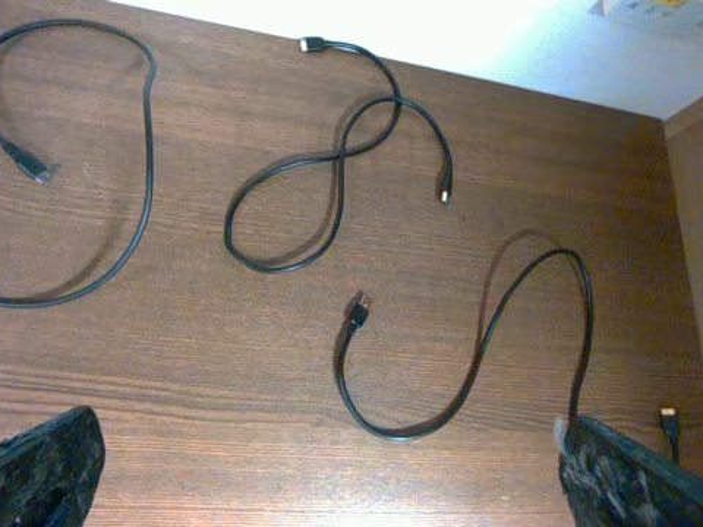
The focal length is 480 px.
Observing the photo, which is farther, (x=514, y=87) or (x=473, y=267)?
(x=514, y=87)

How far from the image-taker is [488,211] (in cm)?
55.4

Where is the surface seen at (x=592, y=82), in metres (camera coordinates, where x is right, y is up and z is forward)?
(0.306, 0.230, 0.611)

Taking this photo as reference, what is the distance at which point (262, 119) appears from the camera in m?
0.506

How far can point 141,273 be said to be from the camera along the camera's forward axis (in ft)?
1.408

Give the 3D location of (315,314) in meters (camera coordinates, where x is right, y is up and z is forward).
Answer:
(-0.036, -0.049, 0.464)

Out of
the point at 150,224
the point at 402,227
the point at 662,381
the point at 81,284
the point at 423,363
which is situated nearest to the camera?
the point at 81,284

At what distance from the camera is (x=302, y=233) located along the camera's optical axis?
484 mm

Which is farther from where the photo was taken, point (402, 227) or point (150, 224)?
point (402, 227)

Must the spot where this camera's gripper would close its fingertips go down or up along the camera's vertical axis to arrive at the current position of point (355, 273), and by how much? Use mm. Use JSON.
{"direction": "up", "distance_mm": 25}

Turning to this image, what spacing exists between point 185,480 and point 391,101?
448 mm

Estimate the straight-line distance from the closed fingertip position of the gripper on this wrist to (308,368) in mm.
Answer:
361

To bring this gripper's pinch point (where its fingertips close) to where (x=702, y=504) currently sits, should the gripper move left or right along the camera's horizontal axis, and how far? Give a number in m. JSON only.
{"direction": "right", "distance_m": 0.049}

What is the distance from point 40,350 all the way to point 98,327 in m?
0.048

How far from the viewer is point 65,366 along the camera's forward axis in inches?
15.43

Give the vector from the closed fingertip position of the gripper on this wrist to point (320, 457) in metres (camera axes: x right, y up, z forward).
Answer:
(-0.026, -0.141, 0.335)

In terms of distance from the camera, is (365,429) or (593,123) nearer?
(365,429)

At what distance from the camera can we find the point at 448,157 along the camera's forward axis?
55.3 cm

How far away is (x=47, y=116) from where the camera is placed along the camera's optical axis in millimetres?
443

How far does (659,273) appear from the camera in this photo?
1.980 feet

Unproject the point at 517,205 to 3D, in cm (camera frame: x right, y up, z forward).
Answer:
(19.6, 6.8, 56.9)

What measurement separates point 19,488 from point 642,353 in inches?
24.87

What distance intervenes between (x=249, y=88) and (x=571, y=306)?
43.6cm

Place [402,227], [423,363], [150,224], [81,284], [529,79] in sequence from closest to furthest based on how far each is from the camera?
[81,284] → [150,224] → [423,363] → [402,227] → [529,79]

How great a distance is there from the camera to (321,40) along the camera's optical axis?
0.542 m

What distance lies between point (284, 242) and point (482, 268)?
22.0 centimetres

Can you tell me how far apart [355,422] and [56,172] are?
36.5 cm
